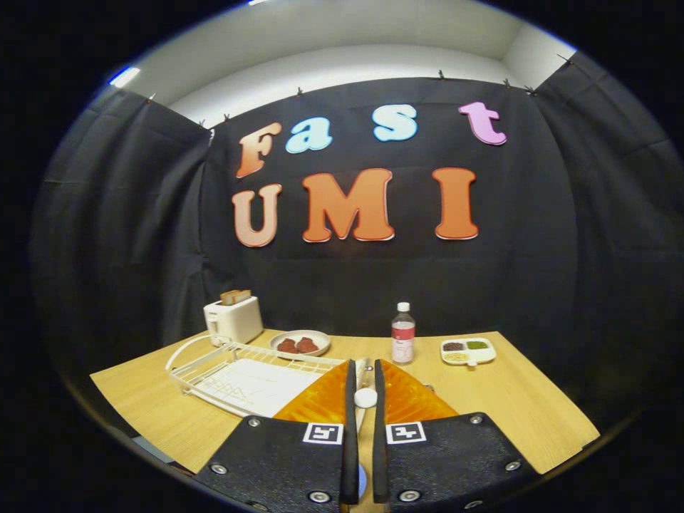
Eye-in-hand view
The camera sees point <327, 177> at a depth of 0.822 meters.
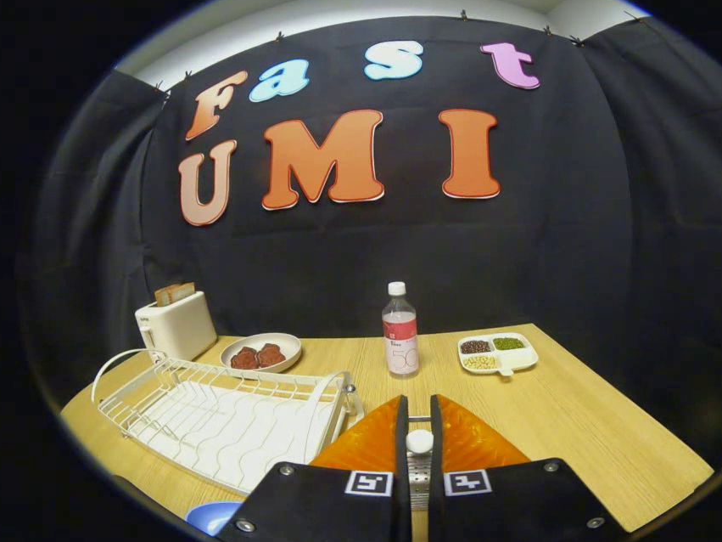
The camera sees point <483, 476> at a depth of 0.053 meters.
